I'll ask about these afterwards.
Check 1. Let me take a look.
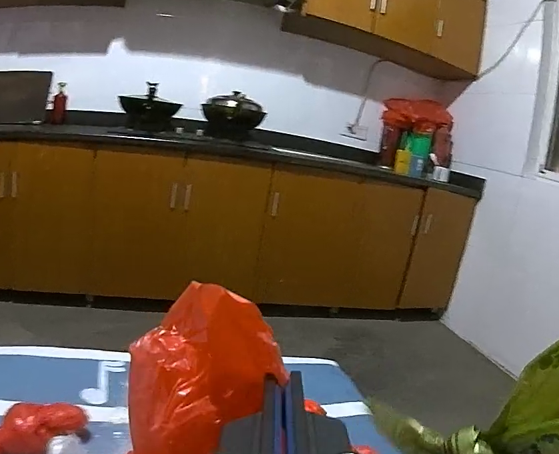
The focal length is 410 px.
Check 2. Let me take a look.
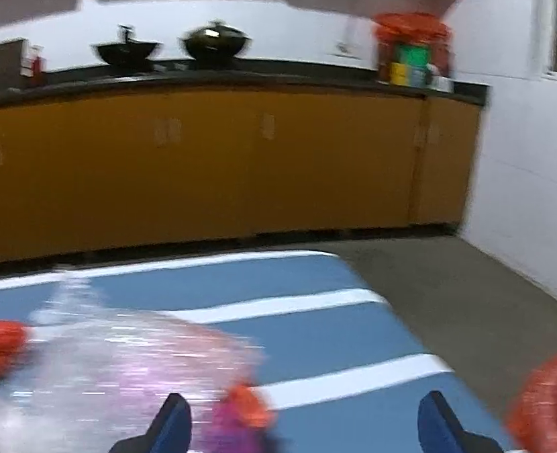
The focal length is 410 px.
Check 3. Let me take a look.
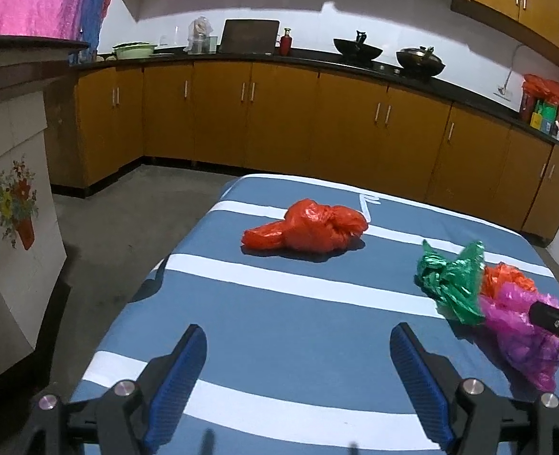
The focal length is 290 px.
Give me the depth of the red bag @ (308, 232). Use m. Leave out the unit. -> 0.29
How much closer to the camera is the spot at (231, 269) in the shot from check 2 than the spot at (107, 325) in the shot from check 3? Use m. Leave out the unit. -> 0.26
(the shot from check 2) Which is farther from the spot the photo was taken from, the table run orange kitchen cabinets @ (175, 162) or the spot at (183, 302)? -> table run orange kitchen cabinets @ (175, 162)
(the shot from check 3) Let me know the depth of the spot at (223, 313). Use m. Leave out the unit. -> 0.23
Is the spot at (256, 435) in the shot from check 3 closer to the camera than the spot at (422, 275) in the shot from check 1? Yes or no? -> Yes.
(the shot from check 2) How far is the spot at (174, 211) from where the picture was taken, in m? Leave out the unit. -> 1.70
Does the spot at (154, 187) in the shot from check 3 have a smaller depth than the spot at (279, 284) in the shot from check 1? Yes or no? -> Yes.
